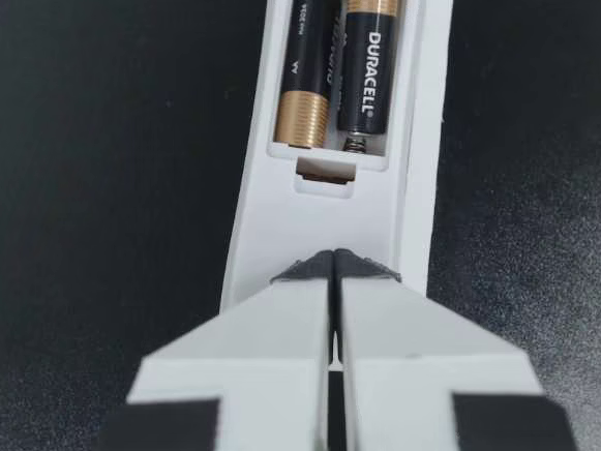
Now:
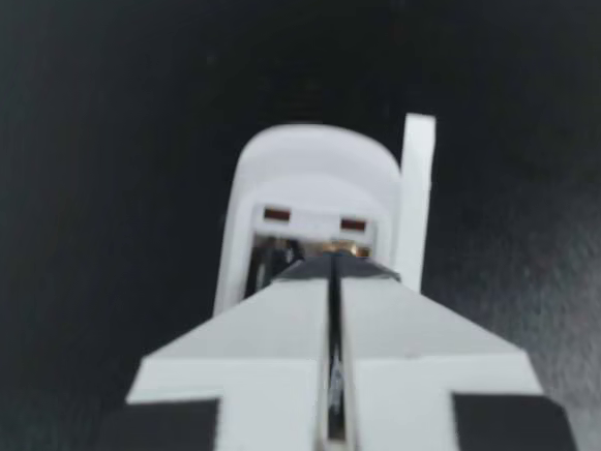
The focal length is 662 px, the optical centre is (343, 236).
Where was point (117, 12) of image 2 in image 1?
out of view
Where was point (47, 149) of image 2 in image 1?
out of view
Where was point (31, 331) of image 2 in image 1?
[91, 81]
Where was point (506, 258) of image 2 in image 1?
[528, 24]
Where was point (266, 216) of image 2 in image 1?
out of view
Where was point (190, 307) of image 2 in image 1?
[236, 62]
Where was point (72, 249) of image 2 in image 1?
[127, 10]
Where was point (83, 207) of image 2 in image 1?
out of view
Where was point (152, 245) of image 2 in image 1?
[201, 7]
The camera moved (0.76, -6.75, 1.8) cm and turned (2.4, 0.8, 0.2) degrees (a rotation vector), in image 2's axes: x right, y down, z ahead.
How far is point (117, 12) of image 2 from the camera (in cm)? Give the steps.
In image 1: out of view, so can't triangulate
Depth ≈ 20.7 cm
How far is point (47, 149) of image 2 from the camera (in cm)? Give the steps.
In image 1: out of view, so can't triangulate
Depth ≈ 19.9 cm
